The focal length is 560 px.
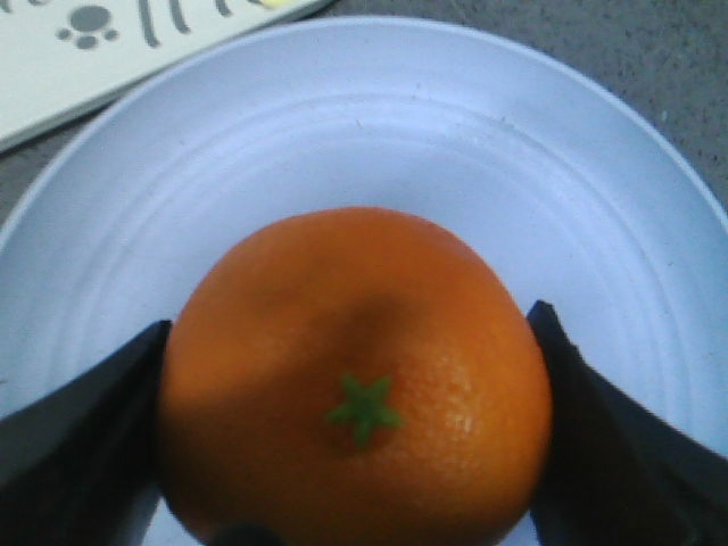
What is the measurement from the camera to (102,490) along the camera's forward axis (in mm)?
80

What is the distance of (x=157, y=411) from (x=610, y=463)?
0.071m

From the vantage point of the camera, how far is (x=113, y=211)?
0.171 m

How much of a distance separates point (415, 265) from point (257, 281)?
0.085 feet

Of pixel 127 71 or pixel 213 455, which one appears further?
pixel 127 71

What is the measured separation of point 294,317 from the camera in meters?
0.084

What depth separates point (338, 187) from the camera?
0.192 meters

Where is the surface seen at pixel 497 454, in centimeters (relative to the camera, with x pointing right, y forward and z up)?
(1.9, 8.2, -3.0)

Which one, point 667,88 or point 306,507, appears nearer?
point 306,507

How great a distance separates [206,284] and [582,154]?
0.459 ft

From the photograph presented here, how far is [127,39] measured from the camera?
0.203 metres

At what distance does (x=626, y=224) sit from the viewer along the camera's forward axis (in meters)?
0.186

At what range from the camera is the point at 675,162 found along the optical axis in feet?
0.574

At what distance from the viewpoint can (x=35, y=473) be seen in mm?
65

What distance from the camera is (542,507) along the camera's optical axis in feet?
0.330

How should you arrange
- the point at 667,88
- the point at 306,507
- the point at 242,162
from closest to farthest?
the point at 306,507 < the point at 242,162 < the point at 667,88

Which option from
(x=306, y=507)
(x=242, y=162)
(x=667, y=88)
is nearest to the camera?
(x=306, y=507)

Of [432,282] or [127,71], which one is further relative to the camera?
[127,71]

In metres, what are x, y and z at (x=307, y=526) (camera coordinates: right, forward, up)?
(-0.008, 0.078, -0.039)

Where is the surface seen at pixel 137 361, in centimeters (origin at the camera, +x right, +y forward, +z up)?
(-3.7, 9.1, -1.8)

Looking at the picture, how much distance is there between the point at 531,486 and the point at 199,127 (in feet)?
0.472

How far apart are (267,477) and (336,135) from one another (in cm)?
13.6
